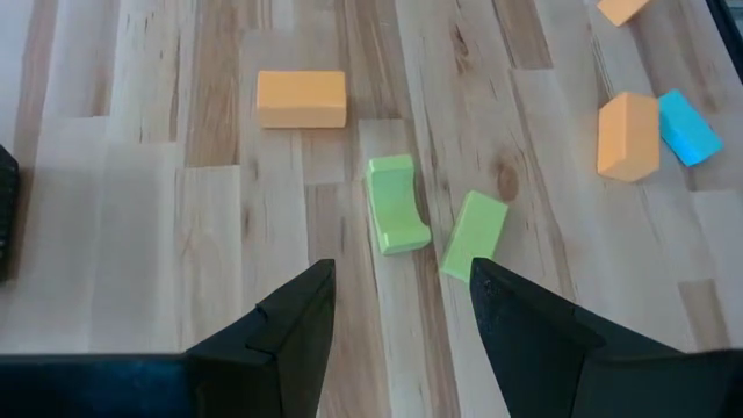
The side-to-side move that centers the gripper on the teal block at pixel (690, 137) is twenty-five centimetres right.
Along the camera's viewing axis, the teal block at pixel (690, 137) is thirty centimetres out.
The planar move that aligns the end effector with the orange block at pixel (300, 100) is six centimetres left and four centimetres up.
